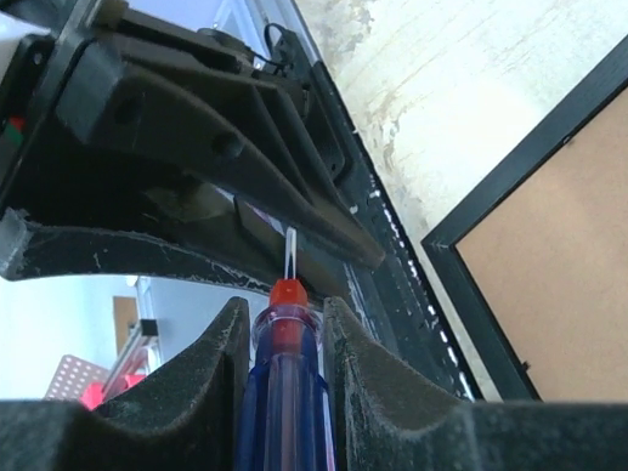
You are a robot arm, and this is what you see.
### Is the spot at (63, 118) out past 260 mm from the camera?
No.

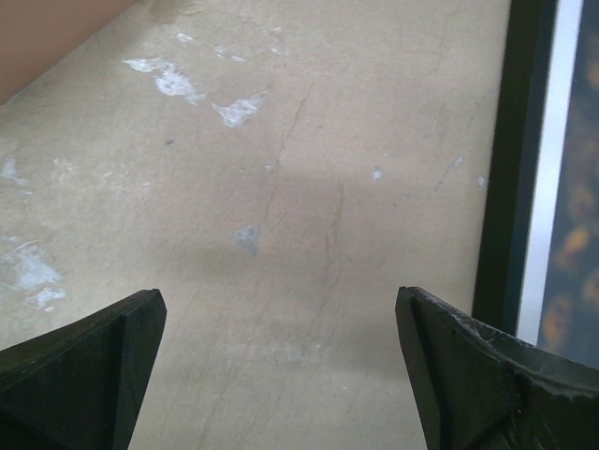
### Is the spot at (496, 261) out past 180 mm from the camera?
Yes.

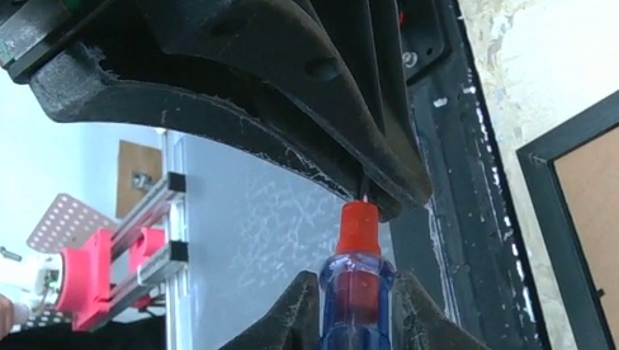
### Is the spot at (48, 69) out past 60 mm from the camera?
Yes.

